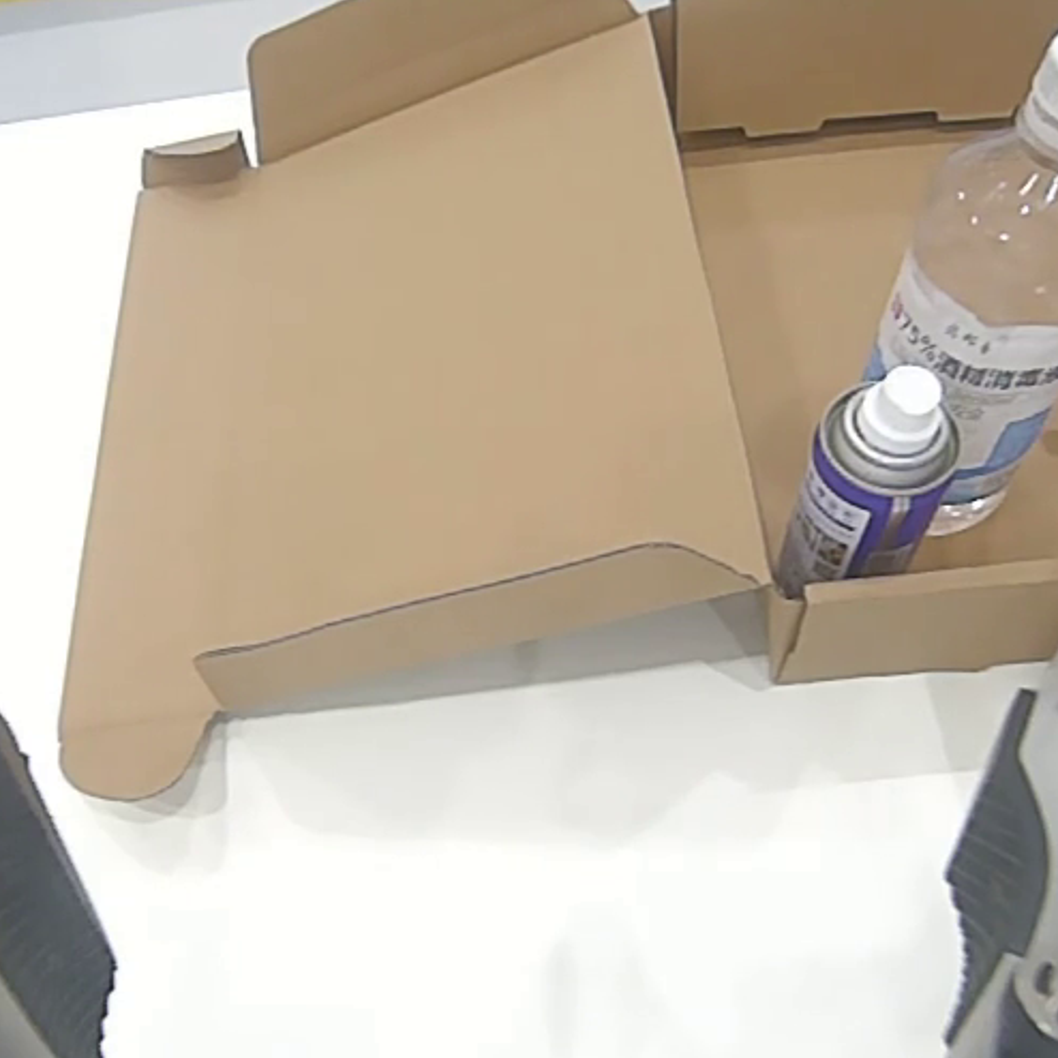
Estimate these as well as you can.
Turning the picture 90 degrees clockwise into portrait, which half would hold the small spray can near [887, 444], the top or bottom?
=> Bottom.
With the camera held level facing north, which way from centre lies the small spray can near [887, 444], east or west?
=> East.
